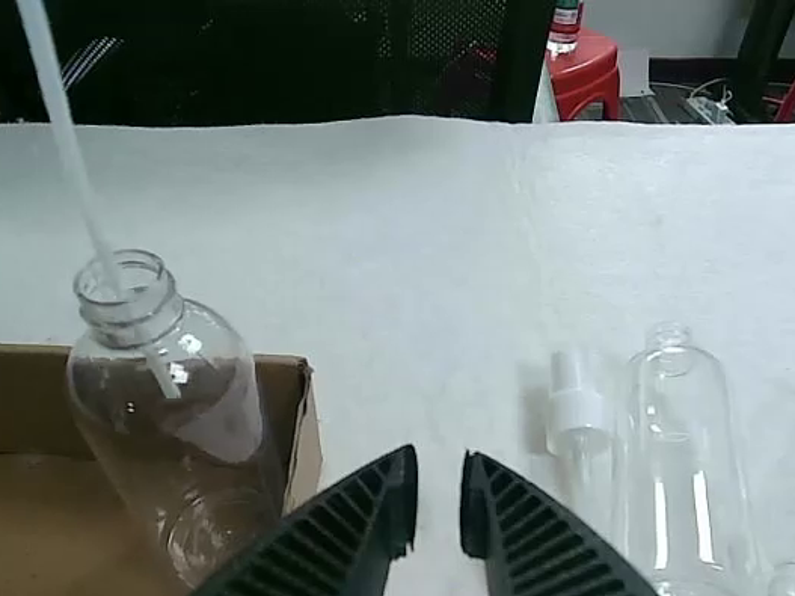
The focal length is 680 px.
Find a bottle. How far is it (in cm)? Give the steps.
Position in the image: (187, 456)
Edges: (95, 454), (250, 355)
Size in the image = sqrt((250 - 95)^2 + (454 - 355)^2) = 184 px
Actual size: about 4.0 cm
Depth = focal length * actual size / size in the image = 680 * 4.0 / 184 = 14.8 cm
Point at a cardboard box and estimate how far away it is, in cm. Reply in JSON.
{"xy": [64, 577], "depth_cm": 21.2}
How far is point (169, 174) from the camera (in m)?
0.365
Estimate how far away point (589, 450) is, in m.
0.253
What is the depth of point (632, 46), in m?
2.032
